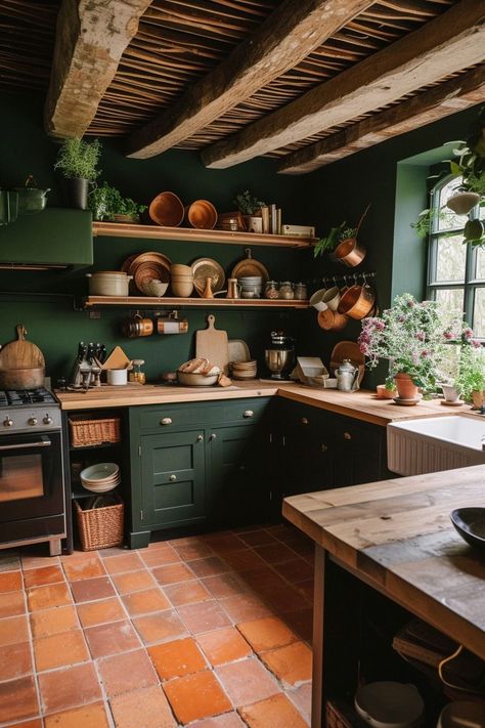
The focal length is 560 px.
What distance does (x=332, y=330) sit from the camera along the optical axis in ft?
14.2

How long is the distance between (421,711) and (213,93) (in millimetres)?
2699

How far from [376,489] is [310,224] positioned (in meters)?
3.47

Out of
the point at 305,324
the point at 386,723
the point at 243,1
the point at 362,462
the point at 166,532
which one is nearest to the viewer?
the point at 386,723

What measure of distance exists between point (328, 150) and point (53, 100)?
6.05ft

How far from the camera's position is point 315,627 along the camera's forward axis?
152 cm

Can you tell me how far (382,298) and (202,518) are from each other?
1.94m

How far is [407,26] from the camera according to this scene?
2334 millimetres

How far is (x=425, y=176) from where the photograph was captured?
3.77m

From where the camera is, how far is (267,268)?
15.4ft

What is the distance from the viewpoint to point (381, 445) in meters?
3.00

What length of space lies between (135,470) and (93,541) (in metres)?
0.53

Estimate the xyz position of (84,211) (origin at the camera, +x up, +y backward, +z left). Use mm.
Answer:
(947, -3484, 982)

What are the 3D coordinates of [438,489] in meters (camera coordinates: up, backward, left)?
(-0.36, -1.60, -0.56)

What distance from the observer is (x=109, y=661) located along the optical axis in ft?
8.13

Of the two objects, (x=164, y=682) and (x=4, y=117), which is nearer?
(x=164, y=682)

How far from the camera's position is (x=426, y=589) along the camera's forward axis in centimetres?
108

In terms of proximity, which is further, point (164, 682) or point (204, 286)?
point (204, 286)

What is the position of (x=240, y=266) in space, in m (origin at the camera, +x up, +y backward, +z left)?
(0.78, -4.52, 0.01)

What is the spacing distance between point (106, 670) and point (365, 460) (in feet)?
5.43

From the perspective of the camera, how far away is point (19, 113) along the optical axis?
3.72 meters

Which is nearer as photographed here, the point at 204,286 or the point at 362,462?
the point at 362,462

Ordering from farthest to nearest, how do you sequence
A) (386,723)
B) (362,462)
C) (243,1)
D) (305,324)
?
(305,324), (362,462), (243,1), (386,723)
